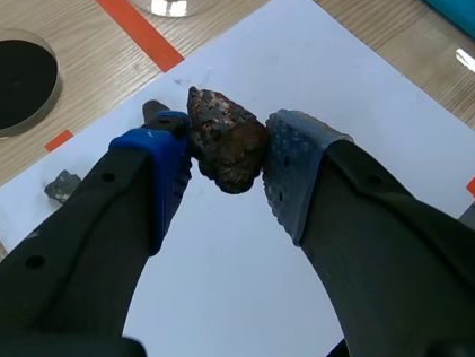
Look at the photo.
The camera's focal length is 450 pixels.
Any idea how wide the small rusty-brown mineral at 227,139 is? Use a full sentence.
The physical width of the small rusty-brown mineral at 227,139 comes out to 2.7 centimetres.
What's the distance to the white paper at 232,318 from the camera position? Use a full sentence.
The white paper at 232,318 has a depth from the camera of 26.1 centimetres.
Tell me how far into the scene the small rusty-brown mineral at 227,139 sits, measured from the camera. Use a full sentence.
In this image, the depth of the small rusty-brown mineral at 227,139 is roughly 13.9 centimetres.
